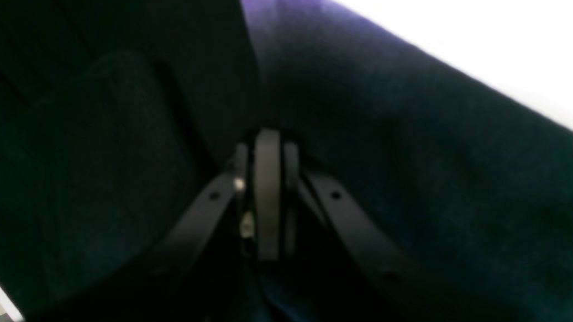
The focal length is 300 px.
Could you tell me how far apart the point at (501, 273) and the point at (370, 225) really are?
about 7.4 cm

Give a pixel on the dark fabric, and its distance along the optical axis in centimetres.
(419, 189), 11.4 cm

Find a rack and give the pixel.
no rack visible

